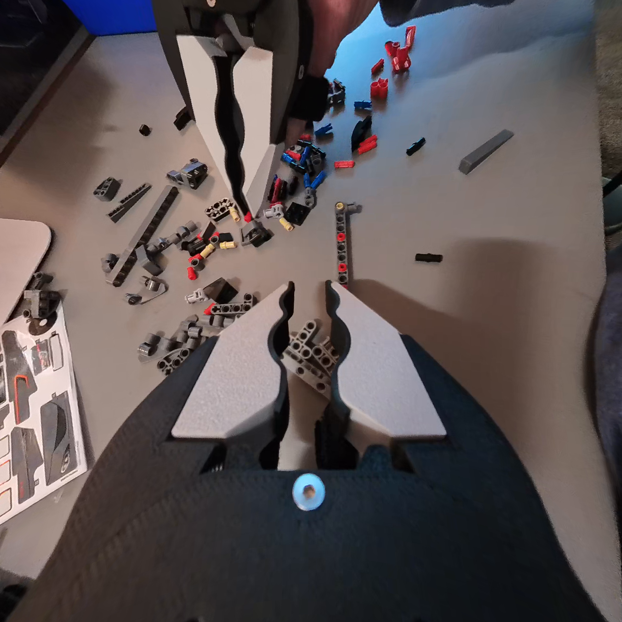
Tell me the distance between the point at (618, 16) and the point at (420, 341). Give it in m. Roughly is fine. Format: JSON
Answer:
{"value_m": 2.11}
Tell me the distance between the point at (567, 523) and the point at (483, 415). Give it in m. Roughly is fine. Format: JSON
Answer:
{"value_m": 0.12}
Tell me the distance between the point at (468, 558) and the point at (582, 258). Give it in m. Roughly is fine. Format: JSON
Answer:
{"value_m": 0.20}
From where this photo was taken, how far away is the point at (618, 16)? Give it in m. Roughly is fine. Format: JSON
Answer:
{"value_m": 1.16}
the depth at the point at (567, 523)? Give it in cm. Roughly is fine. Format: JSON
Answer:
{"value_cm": 12}
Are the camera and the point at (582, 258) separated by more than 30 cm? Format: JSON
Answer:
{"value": false}
